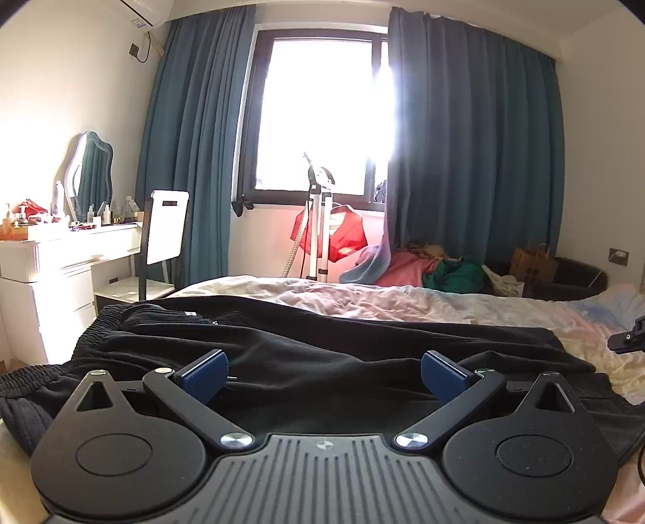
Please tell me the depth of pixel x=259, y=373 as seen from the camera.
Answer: ~0.36 meters.
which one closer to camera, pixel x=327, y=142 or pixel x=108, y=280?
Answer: Pixel x=108, y=280.
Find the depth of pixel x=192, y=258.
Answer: ~1.81 meters.
